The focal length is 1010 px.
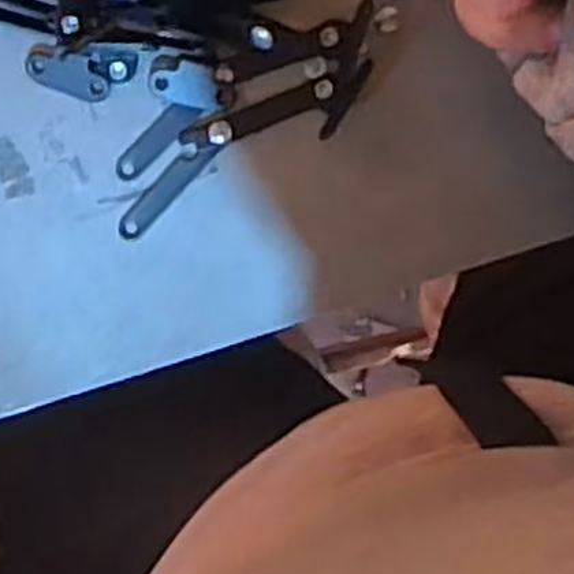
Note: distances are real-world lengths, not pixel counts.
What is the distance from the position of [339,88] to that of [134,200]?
0.257 ft

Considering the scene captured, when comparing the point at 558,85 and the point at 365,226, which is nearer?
the point at 558,85

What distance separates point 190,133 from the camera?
0.342 m

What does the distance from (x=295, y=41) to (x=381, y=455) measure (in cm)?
19.7

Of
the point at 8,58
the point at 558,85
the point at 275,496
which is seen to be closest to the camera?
the point at 558,85

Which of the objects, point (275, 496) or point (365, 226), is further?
point (275, 496)

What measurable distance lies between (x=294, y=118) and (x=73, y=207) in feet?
0.267

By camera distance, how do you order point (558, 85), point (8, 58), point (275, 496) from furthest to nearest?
point (275, 496) > point (8, 58) > point (558, 85)

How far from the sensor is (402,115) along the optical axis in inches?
13.64

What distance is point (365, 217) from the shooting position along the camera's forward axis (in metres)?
0.350

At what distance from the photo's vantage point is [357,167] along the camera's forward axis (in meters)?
0.348

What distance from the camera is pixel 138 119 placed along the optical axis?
0.341 meters

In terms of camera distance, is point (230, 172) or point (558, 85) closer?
point (558, 85)

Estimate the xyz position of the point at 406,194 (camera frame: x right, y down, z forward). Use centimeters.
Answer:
(4.0, -3.1, 35.0)

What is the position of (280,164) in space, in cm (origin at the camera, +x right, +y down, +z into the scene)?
(-0.2, -4.1, 34.5)

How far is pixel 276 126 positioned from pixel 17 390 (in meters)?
0.130

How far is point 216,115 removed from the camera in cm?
34.1

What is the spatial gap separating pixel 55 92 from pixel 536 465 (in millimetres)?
226

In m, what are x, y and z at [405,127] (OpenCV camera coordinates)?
(0.039, -0.054, 0.347)

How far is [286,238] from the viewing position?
0.348 metres

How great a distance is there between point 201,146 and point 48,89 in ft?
0.183

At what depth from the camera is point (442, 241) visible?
13.79 inches

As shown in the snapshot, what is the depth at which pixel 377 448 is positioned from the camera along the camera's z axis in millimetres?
458
